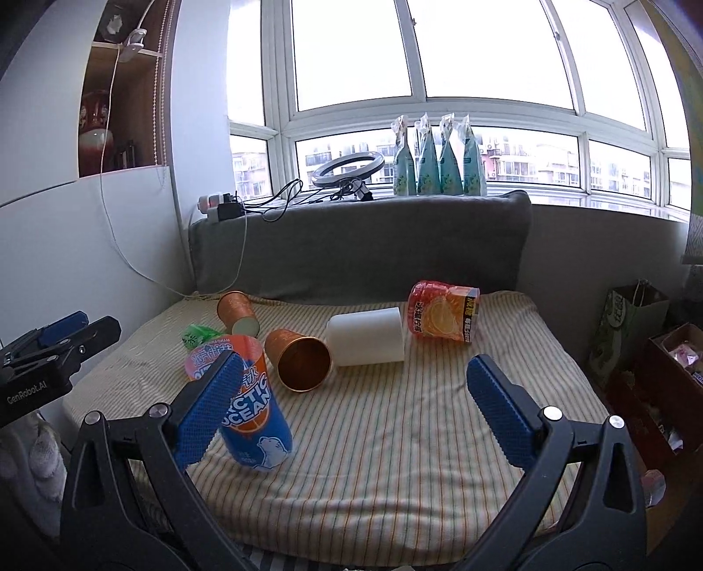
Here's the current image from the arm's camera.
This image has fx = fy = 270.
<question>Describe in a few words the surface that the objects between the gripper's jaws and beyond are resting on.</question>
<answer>A striped fabric cover</answer>
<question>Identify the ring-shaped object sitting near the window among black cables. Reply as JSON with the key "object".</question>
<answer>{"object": "ring light"}</answer>
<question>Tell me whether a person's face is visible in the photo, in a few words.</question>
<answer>No, no face is visible.</answer>
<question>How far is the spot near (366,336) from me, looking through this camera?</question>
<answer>12.5in</answer>
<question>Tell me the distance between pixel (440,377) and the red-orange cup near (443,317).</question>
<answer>3.1in</answer>
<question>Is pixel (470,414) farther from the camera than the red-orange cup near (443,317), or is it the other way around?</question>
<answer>the red-orange cup near (443,317)</answer>
